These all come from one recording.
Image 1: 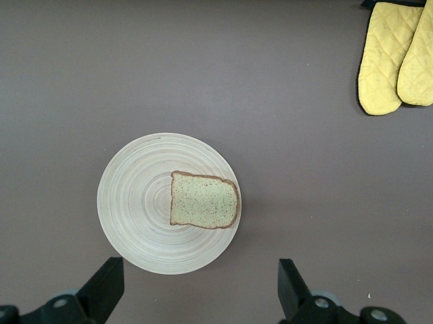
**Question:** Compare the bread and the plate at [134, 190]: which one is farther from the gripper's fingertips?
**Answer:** plate

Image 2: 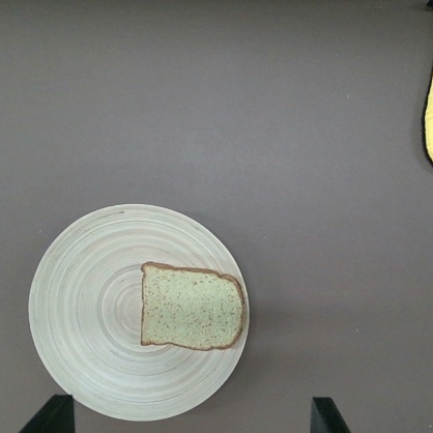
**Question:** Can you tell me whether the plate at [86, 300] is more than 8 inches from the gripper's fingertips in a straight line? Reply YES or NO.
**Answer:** YES

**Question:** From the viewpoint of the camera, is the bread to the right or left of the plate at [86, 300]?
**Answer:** right

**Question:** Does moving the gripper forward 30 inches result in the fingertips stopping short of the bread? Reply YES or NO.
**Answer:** NO

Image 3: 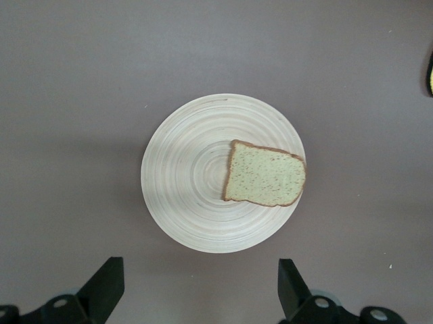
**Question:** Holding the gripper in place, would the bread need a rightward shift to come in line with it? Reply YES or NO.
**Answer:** NO

